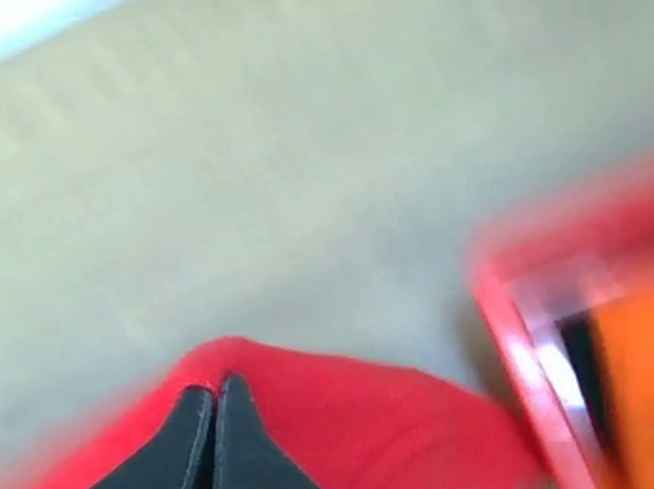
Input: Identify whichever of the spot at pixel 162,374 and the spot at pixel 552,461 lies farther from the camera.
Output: As for the spot at pixel 162,374 and the spot at pixel 552,461, the farther away is the spot at pixel 162,374.
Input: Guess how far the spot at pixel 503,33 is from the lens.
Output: As far as I can tell, the spot at pixel 503,33 is 42.7 centimeters from the camera.
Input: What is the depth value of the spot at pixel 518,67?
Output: The spot at pixel 518,67 is at a depth of 42.1 centimeters.
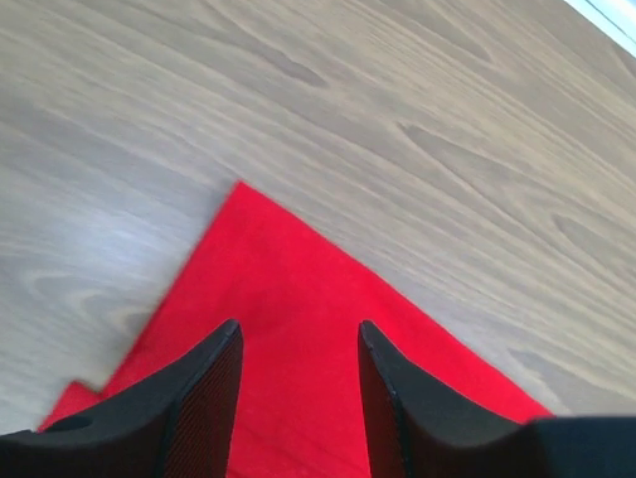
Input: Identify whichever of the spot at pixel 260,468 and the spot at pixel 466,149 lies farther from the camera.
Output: As for the spot at pixel 260,468 and the spot at pixel 466,149, the farther away is the spot at pixel 466,149.
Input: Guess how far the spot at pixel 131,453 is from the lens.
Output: As far as I can tell, the spot at pixel 131,453 is 5.9 centimeters from the camera.
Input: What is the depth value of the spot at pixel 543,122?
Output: The spot at pixel 543,122 is at a depth of 33.1 centimeters.
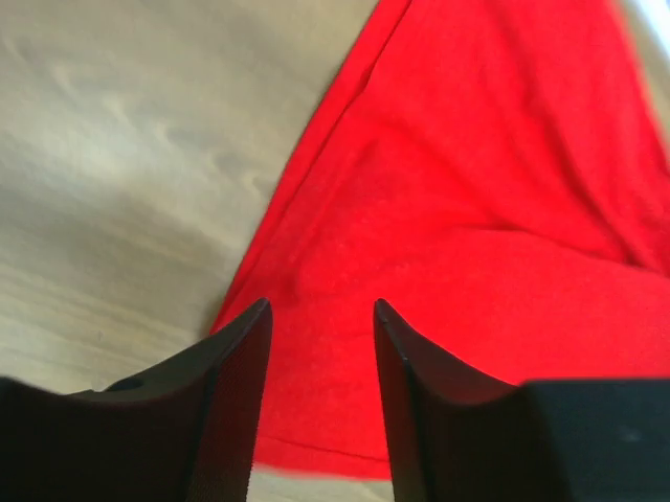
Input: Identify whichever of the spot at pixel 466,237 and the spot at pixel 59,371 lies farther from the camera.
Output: As for the spot at pixel 466,237 and the spot at pixel 59,371, the farther away is the spot at pixel 466,237.
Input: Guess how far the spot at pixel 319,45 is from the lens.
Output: As far as I can tell, the spot at pixel 319,45 is 23.7 centimeters from the camera.
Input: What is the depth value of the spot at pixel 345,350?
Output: The spot at pixel 345,350 is at a depth of 26.6 centimeters.
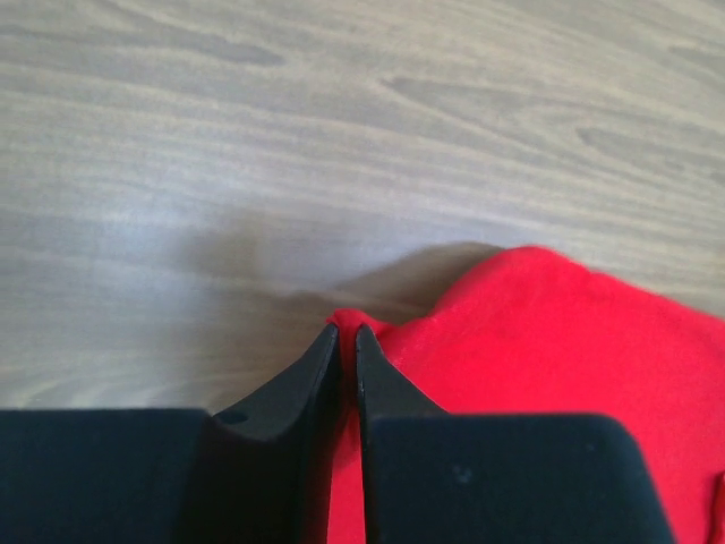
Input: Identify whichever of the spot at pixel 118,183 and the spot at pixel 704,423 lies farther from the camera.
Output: As for the spot at pixel 118,183 and the spot at pixel 704,423, the farther away is the spot at pixel 704,423.
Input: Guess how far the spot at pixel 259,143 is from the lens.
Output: As far as I can tell, the spot at pixel 259,143 is 20.6 centimeters from the camera.
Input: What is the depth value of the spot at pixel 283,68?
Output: The spot at pixel 283,68 is at a depth of 20.7 centimeters.
